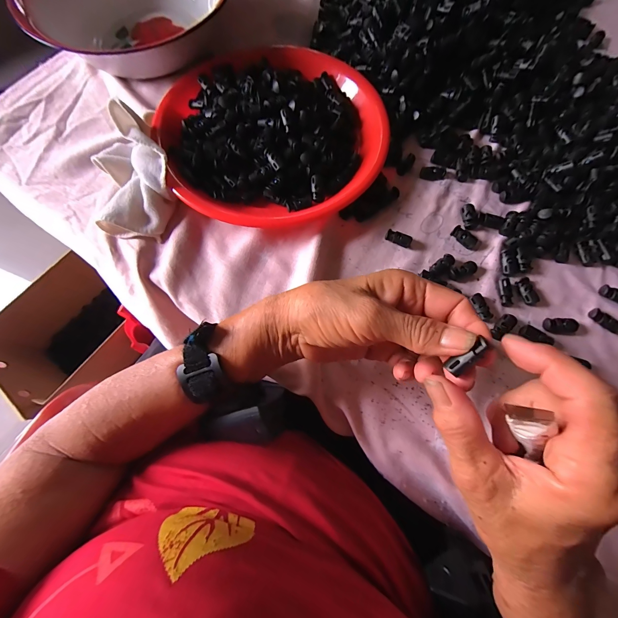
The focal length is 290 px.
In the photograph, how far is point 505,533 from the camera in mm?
155

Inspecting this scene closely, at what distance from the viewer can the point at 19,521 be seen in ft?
0.564

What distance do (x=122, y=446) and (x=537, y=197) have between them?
0.469m

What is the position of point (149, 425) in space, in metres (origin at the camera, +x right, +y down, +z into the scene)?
(-0.125, 0.091, 0.228)

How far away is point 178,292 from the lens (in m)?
0.295

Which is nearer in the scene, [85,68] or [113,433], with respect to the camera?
[113,433]

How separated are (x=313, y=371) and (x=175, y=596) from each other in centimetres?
16.4

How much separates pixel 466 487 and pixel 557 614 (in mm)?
82

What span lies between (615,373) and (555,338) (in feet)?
0.202

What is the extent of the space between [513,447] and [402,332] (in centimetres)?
9.0

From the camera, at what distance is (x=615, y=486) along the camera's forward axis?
123 millimetres

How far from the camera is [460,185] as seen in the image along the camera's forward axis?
335mm

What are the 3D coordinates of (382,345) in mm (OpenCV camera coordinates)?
(58, 29, 229)

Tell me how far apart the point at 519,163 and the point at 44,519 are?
1.735 feet

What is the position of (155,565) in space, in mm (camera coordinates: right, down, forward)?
(-76, 127, 144)

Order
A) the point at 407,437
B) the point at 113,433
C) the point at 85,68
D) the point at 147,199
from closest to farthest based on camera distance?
the point at 113,433 → the point at 407,437 → the point at 147,199 → the point at 85,68

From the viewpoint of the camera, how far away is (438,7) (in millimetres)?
336

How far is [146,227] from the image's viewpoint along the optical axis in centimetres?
29.9

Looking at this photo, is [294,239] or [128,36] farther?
[128,36]

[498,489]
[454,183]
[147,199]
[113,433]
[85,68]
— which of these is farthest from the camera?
[85,68]

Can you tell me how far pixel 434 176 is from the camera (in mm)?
335

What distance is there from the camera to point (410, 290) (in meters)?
0.194

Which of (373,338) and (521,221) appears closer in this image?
(373,338)
